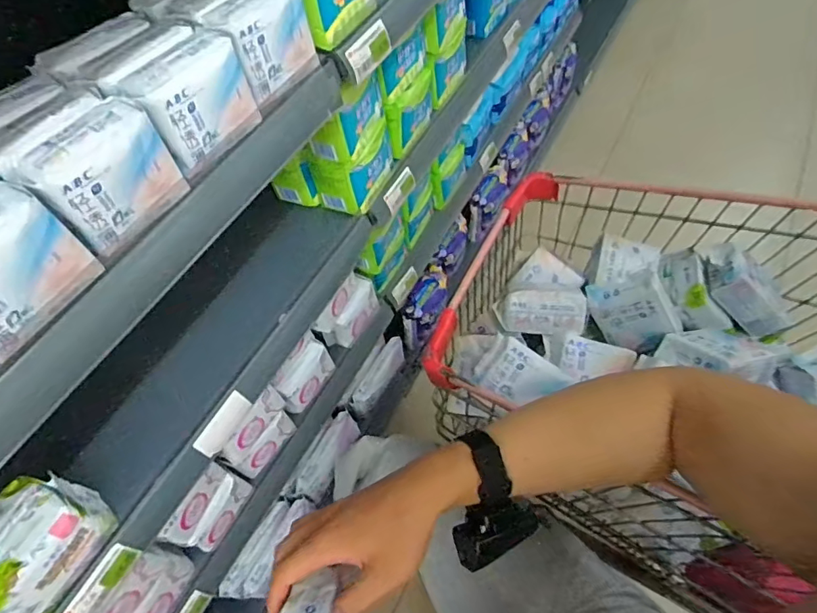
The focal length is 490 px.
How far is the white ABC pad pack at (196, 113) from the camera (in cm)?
44.3
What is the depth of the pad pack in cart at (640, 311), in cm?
62.2
